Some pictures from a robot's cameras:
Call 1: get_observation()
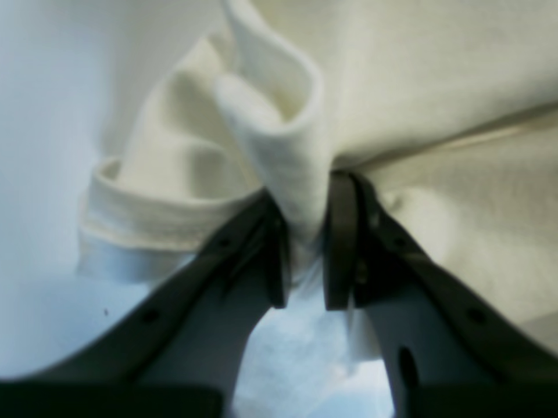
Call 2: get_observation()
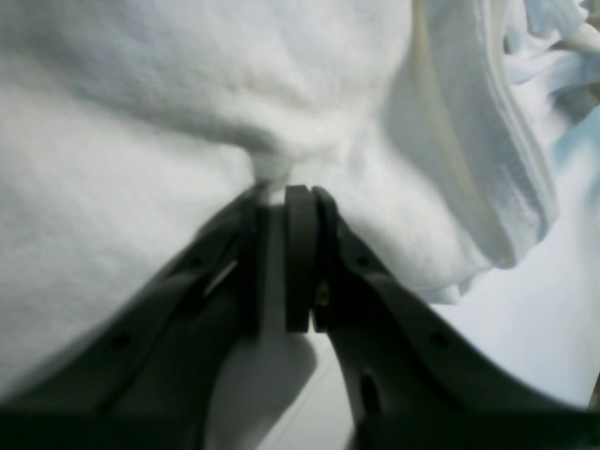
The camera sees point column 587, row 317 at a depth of 261 millimetres.
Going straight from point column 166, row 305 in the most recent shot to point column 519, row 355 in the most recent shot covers 214 millimetres.
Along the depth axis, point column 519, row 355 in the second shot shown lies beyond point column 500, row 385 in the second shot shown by 148 millimetres.
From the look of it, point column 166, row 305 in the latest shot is 65 millimetres from the camera.
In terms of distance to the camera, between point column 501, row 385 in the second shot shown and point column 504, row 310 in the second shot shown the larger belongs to point column 504, row 310 in the second shot shown.
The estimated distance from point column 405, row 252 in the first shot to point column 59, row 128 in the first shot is 127 millimetres.
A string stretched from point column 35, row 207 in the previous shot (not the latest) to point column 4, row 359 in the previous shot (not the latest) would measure 91 millimetres.
